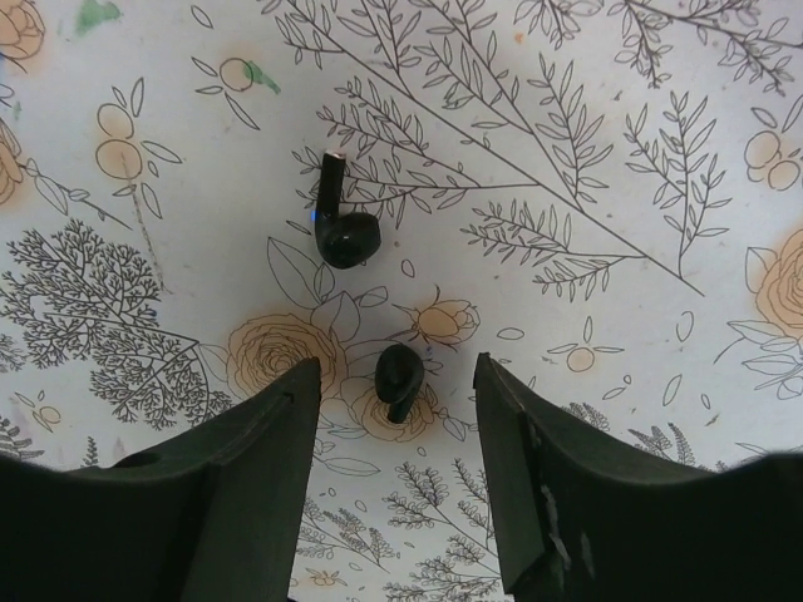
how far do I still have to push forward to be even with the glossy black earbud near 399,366 6 mm
